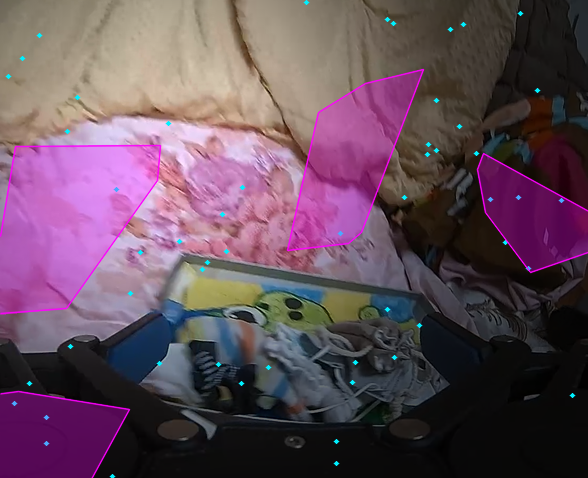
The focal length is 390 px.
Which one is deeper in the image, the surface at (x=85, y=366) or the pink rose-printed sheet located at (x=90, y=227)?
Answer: the pink rose-printed sheet located at (x=90, y=227)
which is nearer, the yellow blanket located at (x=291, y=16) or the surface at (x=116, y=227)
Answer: the surface at (x=116, y=227)
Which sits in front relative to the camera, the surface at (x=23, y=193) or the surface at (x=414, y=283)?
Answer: the surface at (x=23, y=193)
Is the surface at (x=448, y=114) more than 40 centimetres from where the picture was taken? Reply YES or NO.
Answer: YES
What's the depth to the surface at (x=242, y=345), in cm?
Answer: about 34.8 centimetres
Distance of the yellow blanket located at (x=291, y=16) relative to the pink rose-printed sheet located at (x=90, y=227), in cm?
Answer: about 62.3 centimetres
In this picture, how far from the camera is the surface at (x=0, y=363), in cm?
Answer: about 7.5 centimetres
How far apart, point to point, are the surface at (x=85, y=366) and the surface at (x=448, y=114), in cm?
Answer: about 77.4 centimetres
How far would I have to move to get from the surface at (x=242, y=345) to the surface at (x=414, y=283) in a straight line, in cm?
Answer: about 35.2 centimetres
